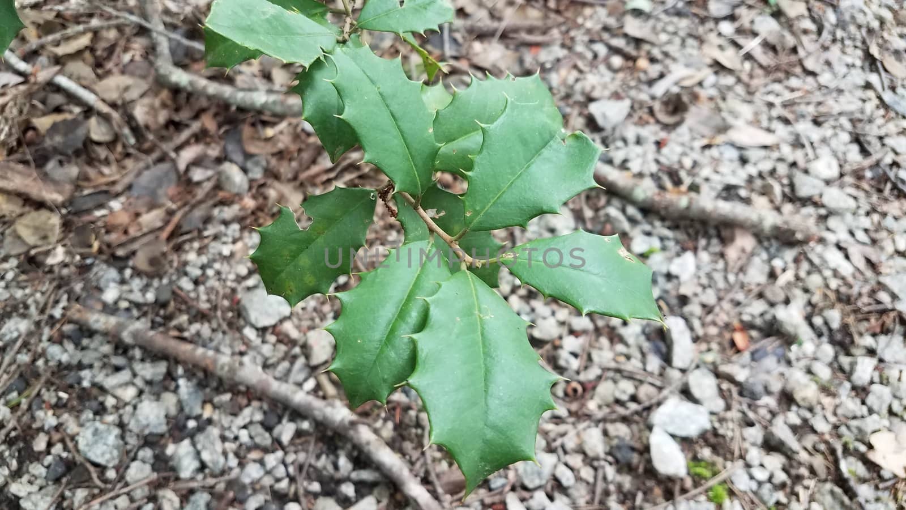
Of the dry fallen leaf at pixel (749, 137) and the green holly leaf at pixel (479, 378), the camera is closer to the green holly leaf.
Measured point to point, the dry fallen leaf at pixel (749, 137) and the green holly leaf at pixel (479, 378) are 354 mm apart.
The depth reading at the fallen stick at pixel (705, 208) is 463 mm.
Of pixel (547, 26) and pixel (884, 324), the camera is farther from pixel (547, 26).
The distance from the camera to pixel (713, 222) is 470 mm.
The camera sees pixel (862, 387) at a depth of 413 mm.
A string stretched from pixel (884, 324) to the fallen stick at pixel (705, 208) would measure 127 mm.
